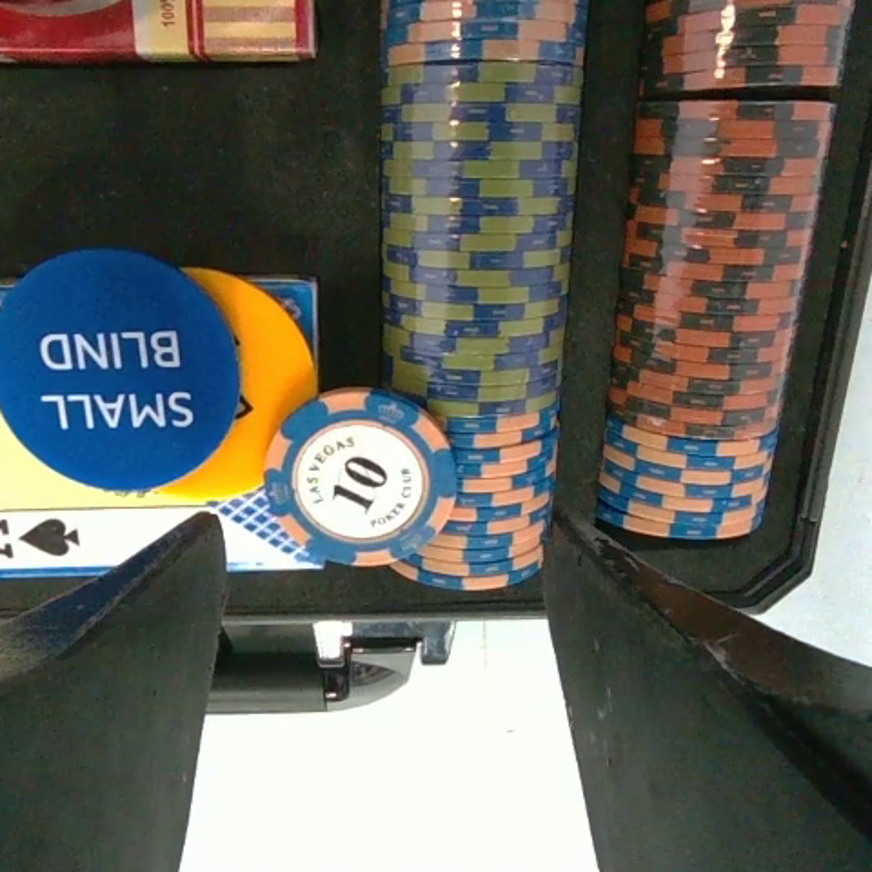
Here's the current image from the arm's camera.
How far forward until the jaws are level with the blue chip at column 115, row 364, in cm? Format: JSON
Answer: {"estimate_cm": 2.5}
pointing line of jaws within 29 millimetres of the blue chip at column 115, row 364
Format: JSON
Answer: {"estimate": false}
